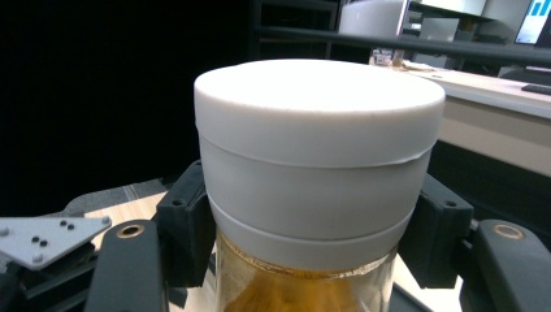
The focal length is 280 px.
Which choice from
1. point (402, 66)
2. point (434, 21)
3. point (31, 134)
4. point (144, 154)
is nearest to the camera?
point (31, 134)

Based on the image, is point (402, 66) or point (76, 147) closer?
point (76, 147)

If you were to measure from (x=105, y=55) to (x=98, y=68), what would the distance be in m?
0.055

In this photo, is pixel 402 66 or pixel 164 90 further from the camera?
pixel 402 66

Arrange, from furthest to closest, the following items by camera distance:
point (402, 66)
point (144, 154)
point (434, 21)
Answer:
point (434, 21) > point (402, 66) > point (144, 154)

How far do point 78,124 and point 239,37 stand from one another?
0.736 meters

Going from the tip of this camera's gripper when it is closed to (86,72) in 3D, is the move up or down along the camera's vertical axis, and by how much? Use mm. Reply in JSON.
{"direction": "up", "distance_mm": 306}

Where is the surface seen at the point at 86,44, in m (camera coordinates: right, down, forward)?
(-0.655, -0.386, 0.974)

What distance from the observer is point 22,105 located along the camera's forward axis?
953 mm

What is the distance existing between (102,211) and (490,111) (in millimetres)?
1537

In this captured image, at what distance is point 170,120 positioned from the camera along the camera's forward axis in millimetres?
1227

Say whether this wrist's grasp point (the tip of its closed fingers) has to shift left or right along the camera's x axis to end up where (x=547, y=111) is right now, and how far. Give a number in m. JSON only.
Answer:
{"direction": "right", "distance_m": 1.105}

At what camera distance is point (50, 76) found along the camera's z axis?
3.138ft

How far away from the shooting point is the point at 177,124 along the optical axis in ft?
4.098

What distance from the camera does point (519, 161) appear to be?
127.0 centimetres

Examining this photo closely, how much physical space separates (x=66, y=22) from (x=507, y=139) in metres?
1.812

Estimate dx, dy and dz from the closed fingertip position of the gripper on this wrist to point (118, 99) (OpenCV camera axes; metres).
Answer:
(-0.616, -0.226, 0.980)

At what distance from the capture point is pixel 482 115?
4.267 feet

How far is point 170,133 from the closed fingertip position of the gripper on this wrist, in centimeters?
124.0

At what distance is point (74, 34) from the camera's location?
94.8 centimetres

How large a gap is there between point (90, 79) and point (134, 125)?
0.227m

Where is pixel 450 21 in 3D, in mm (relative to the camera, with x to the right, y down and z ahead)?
(2750, -2112, 4401)

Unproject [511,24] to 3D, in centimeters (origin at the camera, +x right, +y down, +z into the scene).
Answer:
(385.8, -215.4, 458.8)

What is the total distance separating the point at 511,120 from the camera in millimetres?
1241

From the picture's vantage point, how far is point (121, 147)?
1172mm

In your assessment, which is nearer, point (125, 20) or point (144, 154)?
point (125, 20)

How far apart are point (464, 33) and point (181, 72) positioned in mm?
5498
